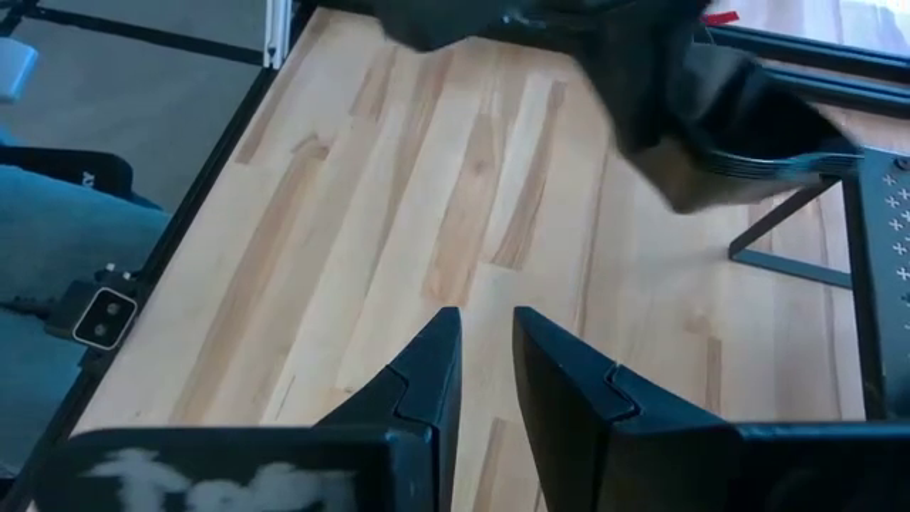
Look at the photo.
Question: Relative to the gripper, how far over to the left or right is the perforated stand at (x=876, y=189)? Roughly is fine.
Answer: Right 25 centimetres.

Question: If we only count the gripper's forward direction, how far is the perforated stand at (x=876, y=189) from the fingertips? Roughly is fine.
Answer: 18 centimetres.

